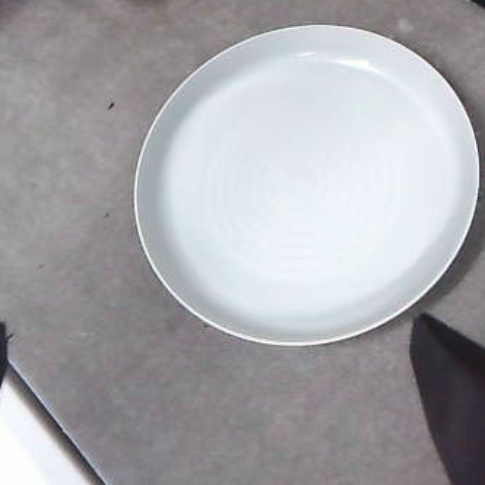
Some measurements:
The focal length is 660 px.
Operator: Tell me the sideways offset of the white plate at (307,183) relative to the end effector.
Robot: For the fingers to line up with the white plate at (307,183), the hand should shift 5.5 centimeters to the right.
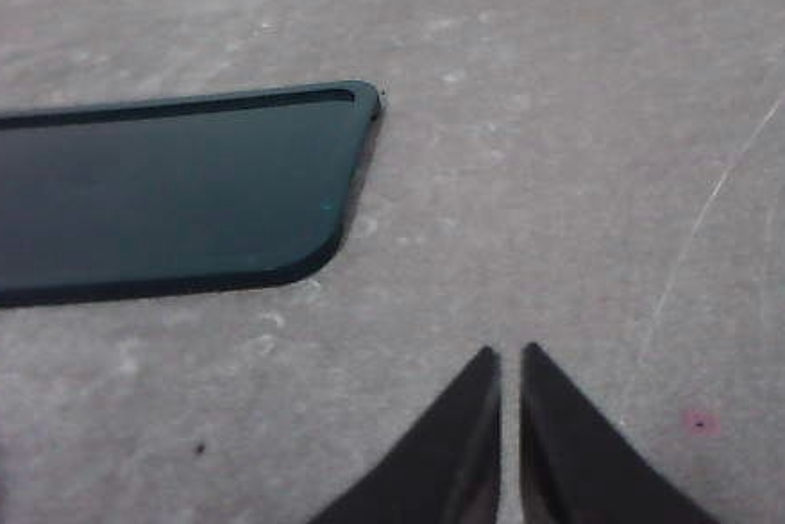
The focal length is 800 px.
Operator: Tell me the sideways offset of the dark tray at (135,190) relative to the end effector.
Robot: For the fingers to line up with the dark tray at (135,190), the hand should shift 18.0 centimeters to the left.
